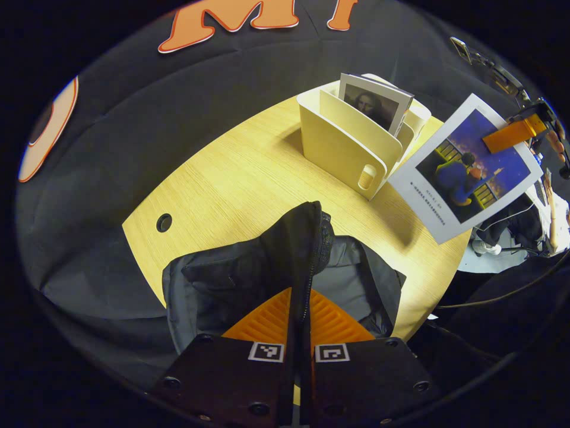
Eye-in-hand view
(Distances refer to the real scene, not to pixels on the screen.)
How far do you reckon the spot at (408, 258) is from the spot at (137, 238)? Tell me briefly.

About 64.7 centimetres, straight-line.

Between the spot at (205, 326) and the spot at (408, 258), which is further from where the shot was taken? Answer in a sentence.

The spot at (408, 258) is deeper.

Let me know the depth of the spot at (137, 238). Tell me briefly.

37.9 centimetres.

Taking depth into account, what's the distance between the spot at (205, 326) and the spot at (265, 315)? Tell me briefly.

About 25.8 centimetres, straight-line.

